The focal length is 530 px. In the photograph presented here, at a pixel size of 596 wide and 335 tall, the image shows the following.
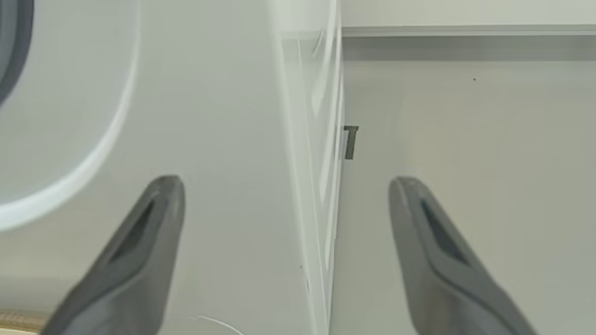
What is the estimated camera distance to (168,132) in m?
0.29

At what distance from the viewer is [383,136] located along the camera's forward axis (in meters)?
0.78

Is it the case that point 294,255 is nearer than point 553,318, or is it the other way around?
point 294,255

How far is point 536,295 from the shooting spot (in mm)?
561

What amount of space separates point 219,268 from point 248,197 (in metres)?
0.08

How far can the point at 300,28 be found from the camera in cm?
29.0

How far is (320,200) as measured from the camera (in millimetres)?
396

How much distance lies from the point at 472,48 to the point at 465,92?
0.474ft

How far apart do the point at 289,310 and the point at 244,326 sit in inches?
1.74

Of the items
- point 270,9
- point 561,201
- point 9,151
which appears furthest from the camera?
point 561,201

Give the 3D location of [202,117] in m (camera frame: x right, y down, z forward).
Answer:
(-0.051, -0.027, 0.278)

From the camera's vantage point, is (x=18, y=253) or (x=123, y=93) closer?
(x=123, y=93)

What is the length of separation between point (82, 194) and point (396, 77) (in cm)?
66.0

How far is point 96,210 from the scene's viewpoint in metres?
0.34

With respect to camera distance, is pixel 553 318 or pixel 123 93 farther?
pixel 553 318

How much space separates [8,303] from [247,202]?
24.9 cm

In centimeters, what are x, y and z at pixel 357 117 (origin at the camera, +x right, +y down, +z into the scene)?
(9.0, -7.7, 81.1)

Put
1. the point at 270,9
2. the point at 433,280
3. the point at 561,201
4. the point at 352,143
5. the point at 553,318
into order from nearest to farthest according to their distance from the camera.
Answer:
1. the point at 433,280
2. the point at 270,9
3. the point at 553,318
4. the point at 561,201
5. the point at 352,143

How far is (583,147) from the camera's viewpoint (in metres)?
0.73

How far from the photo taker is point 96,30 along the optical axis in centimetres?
26.6

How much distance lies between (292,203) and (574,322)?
373 millimetres

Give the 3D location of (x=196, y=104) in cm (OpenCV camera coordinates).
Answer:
(-5.3, -3.3, 27.2)

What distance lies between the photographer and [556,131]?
29.93 inches
